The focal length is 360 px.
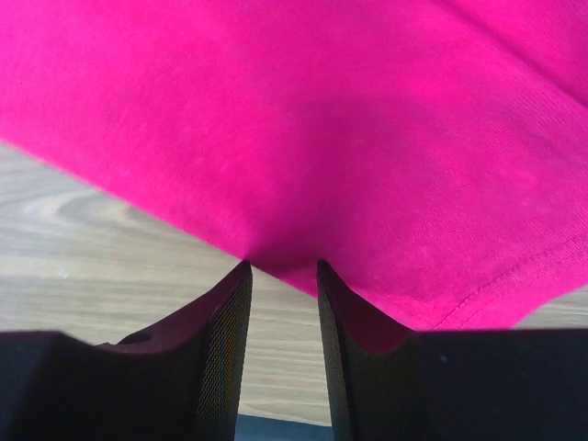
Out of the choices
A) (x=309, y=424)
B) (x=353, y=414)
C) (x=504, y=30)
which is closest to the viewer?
(x=353, y=414)

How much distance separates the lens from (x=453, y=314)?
15.3cm

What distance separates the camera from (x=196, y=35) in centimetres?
10.7

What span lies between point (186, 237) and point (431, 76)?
0.11 m

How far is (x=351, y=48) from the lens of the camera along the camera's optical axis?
0.10 m

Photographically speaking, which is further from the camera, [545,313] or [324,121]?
[545,313]

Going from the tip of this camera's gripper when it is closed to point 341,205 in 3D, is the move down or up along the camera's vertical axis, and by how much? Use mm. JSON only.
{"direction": "up", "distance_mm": 26}

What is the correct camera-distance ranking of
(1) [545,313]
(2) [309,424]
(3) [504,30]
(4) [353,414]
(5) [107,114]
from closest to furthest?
(4) [353,414], (3) [504,30], (5) [107,114], (1) [545,313], (2) [309,424]

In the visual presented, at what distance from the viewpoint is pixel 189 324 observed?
0.09m

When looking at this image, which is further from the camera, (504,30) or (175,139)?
(175,139)

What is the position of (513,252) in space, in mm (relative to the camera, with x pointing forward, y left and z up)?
(132, -79, -11)

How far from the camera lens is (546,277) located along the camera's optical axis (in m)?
0.14

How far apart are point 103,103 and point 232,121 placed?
46mm

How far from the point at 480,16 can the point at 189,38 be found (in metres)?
0.08

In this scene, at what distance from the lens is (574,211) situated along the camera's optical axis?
11.8cm

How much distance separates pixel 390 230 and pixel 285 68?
0.219 ft

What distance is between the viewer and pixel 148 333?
0.08m

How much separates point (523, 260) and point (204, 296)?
114 millimetres

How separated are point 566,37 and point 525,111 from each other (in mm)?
20

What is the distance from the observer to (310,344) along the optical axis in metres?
0.19

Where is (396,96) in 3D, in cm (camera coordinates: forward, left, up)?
(10.8, -3.0, 3.8)

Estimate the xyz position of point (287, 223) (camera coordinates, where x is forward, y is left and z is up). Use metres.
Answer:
(0.141, 0.003, 0.000)

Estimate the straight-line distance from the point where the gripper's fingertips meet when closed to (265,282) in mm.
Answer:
19

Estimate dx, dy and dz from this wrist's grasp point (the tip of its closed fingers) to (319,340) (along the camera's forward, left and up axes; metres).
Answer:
(0.037, -0.017, -0.041)

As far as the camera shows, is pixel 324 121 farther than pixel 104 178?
No

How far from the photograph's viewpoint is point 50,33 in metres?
0.11

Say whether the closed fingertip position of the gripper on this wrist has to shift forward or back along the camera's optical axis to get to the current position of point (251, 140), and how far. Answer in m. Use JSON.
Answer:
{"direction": "back", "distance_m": 0.026}
